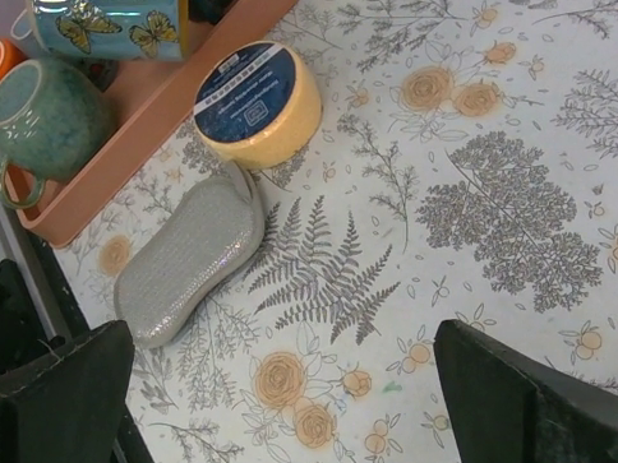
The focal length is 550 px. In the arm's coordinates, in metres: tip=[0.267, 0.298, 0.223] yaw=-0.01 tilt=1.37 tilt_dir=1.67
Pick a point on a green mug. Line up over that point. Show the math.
Green mug: at (46, 117)
Going straight down, the gripper lands at: (456, 443)
Offset right in the picture ≈ -0.288 m
Offset up in the picture ≈ 0.277 m
Picture right, in the arm's axes = (cos(yaw), sin(yaw)) = (cos(-0.01), sin(-0.01)) = (1.000, -0.010)
Picture up, in the arm's axes = (-sin(yaw), cos(yaw)) = (0.010, 1.000)
Move = offset right × picture right + offset up × picture up = -0.288 × (1.000, -0.010) + 0.277 × (0.010, 1.000) = (-0.285, 0.280) m
Goal = tip + move = (0.267, 0.298) + (-0.285, 0.280) = (-0.018, 0.578) m
Length of the move = √((-0.285)² + 0.280²) = 0.400 m
Lined up already (within 0.02 m)? 0.400 ≥ 0.02, so no
